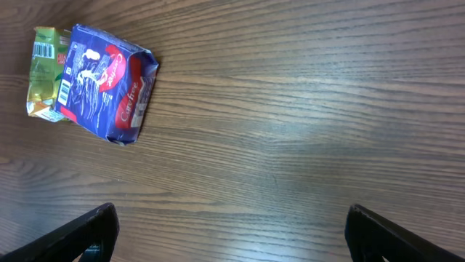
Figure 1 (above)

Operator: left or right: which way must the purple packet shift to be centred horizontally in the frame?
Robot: right
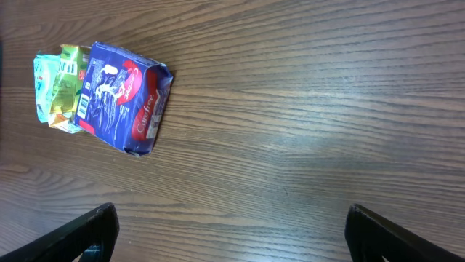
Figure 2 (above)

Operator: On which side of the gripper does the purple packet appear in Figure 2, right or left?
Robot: left
